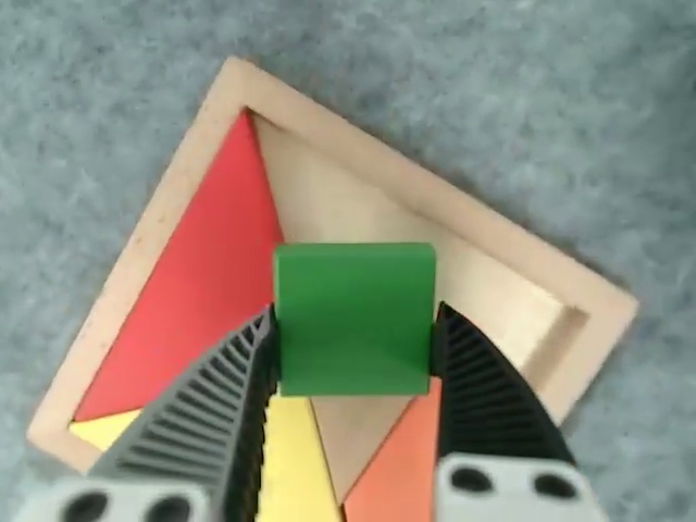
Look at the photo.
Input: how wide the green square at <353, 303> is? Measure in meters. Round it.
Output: 0.04 meters
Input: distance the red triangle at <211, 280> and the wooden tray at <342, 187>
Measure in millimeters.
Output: 43 millimeters
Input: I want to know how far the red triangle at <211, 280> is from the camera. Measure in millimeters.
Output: 132 millimeters
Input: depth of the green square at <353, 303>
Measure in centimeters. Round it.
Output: 12 centimeters
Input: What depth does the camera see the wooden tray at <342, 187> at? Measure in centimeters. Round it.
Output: 13 centimeters
